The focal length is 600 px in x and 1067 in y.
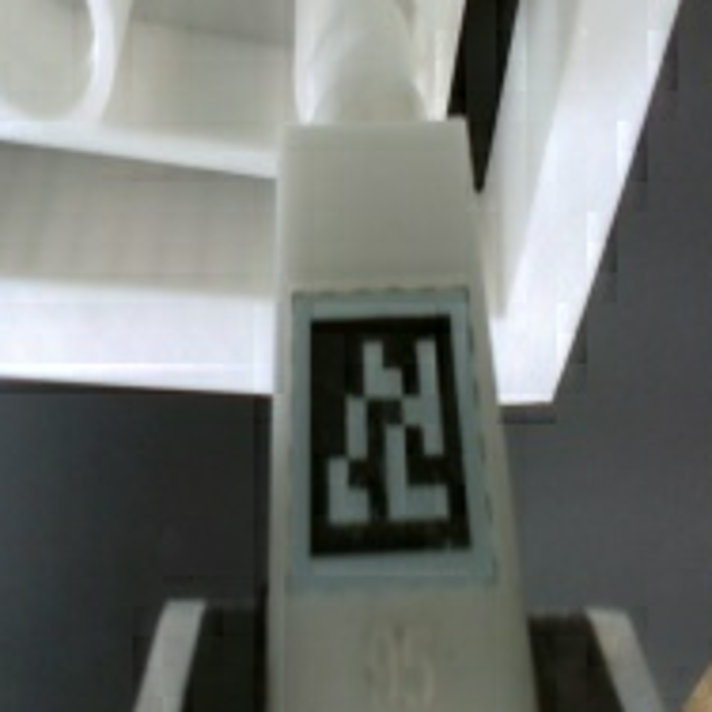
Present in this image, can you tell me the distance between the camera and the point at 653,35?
0.12 m

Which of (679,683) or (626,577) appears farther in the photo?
(679,683)

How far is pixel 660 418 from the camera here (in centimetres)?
22.0

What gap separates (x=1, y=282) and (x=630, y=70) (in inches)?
5.66

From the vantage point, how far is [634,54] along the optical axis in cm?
12.3

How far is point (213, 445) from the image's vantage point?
21.3 centimetres

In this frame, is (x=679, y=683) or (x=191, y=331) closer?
(x=191, y=331)

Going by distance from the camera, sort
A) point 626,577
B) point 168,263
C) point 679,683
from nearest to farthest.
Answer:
point 168,263
point 626,577
point 679,683

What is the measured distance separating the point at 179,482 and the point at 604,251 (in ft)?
0.50

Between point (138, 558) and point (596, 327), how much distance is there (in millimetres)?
178

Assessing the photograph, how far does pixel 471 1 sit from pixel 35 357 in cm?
12.0

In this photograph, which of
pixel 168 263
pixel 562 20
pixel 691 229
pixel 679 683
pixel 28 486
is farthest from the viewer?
pixel 679 683

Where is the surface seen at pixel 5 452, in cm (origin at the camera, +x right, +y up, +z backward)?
(-12.2, -1.9, -20.9)

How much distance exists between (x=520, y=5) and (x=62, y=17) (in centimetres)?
10.8

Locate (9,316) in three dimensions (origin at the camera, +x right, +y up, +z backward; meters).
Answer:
(-0.084, 0.005, -0.146)

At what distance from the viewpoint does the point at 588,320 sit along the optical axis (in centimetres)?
19.7

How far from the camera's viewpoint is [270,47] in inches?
5.73

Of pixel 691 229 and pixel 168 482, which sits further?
pixel 168 482

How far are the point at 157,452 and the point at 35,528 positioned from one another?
0.180 ft

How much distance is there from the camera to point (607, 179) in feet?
0.45

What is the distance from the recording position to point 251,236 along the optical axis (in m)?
0.15

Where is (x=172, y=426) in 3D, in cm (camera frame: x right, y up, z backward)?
(-6.4, -1.4, -20.7)

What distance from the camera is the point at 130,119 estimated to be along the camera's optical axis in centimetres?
13.1
